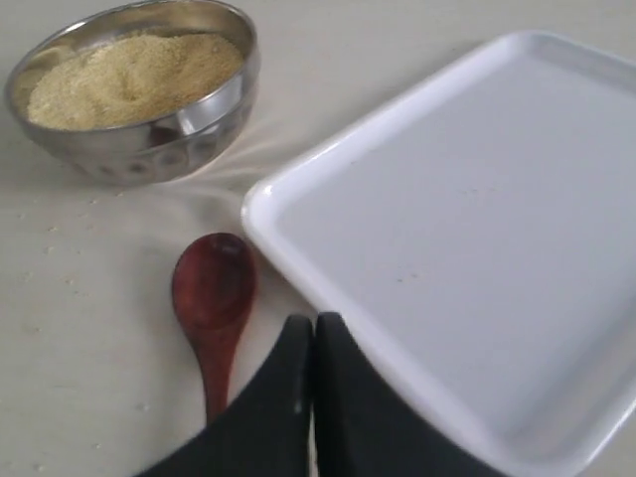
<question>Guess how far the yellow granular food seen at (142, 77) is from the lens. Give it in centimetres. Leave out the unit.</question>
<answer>30</answer>
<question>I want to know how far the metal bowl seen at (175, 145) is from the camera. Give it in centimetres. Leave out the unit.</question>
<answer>25</answer>
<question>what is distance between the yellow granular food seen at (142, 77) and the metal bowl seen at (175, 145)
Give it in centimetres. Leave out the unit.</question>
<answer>9</answer>
